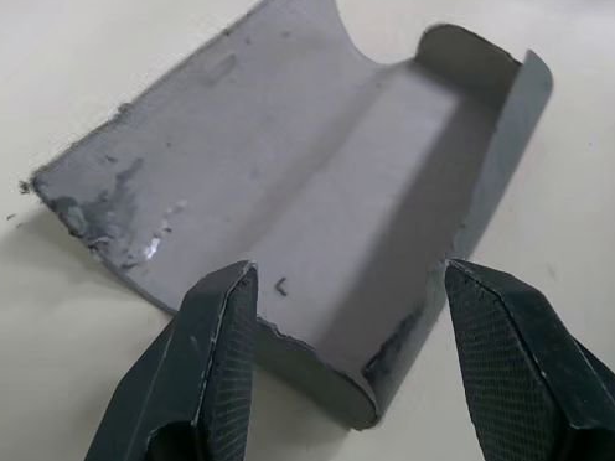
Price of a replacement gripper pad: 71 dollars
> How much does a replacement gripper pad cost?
A replacement gripper pad costs 71 dollars.
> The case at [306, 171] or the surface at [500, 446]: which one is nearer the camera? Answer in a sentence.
The surface at [500, 446] is in front.
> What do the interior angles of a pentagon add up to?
540 degrees
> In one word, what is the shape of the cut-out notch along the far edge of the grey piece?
Curved
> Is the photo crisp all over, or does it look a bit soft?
A bit soft and slightly blurry
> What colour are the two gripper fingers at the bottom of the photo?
Black or very dark grey
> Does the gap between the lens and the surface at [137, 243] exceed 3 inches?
Yes.
